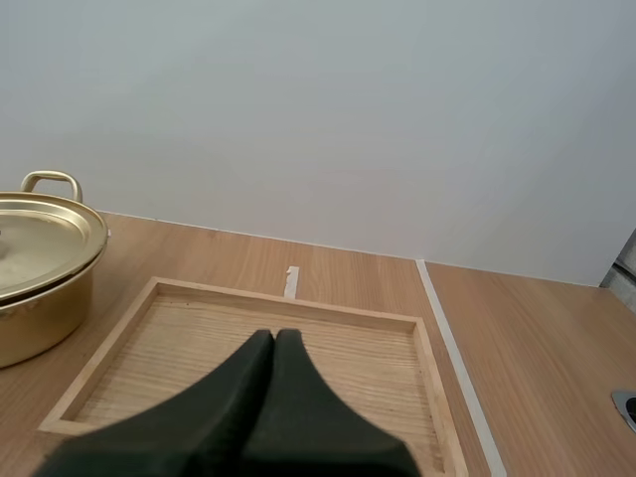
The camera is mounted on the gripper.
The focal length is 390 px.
Tell me the distance between the camera and pixel [443, 106]. Round it. Say it as you would aloud.
Forty-two centimetres.
Give me the depth of pixel [273, 81]. Round it. Say it as you would aloud.
Forty-one centimetres.
Which sits further from the lens, pixel [93, 194] or pixel [372, 65]?
Pixel [93, 194].
Pixel [230, 232] farther than pixel [166, 107] by? Round it. Say it as you would aloud.
Seven centimetres.
Pixel [306, 138] is how far from the camera? Round it. Say it as you would aloud.
Forty-four centimetres.
What's the spatial distance between pixel [306, 138] and pixel [93, 194]? Round it. Say it as you would aloud.
Twenty-eight centimetres.
Give an estimate of the distance between pixel [443, 106] and pixel [230, 232]. Round it. Say it as you would aloud.
Thirty centimetres.
